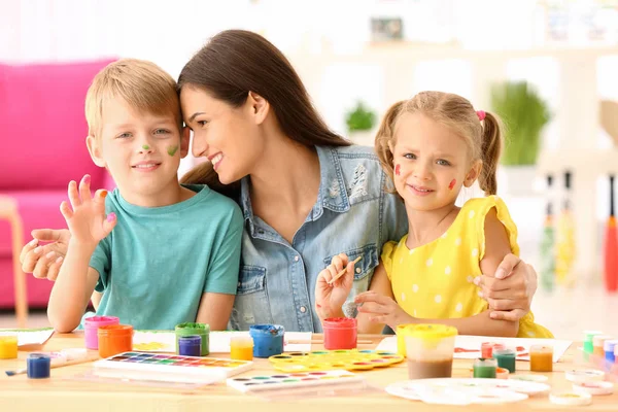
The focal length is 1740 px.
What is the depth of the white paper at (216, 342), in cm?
204.7
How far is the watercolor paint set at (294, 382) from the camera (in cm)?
181.3
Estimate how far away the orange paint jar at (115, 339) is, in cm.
197.6
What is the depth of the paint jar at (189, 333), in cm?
197.8
